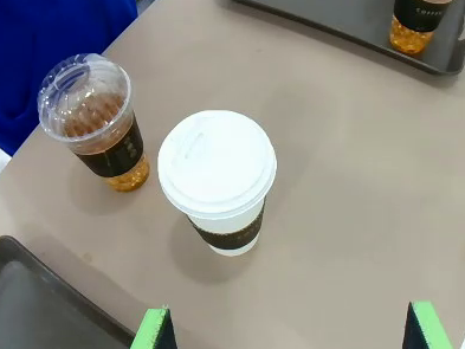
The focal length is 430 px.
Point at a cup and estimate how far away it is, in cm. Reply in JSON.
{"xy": [217, 159], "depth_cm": 31.3}
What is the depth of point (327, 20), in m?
0.601
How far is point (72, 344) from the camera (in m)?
0.403
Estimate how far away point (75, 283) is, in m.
0.436
